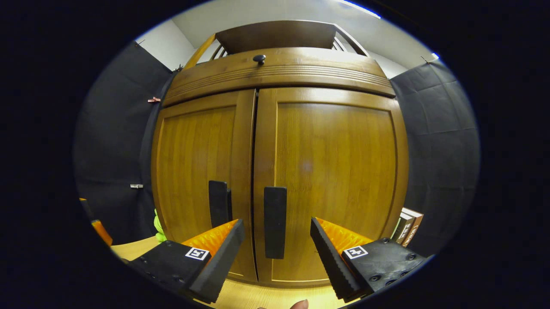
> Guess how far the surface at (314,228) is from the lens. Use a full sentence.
From the lens, the surface at (314,228) is about 0.126 m away.
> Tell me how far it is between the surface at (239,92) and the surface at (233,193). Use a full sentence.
The distance of the surface at (239,92) from the surface at (233,193) is about 0.215 m.
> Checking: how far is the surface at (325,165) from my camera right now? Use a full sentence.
Measured from the camera, the surface at (325,165) is 0.201 m away.
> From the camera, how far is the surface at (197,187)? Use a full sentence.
The camera sees the surface at (197,187) at a depth of 0.232 m.
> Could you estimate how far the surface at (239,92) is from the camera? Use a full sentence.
From the lens, the surface at (239,92) is about 0.233 m away.
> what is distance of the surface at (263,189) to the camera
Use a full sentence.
Looking through the camera, the surface at (263,189) is about 0.211 m away.
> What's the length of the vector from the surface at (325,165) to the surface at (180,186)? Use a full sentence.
The 3D distance between the surface at (325,165) and the surface at (180,186) comes to 0.292 m.
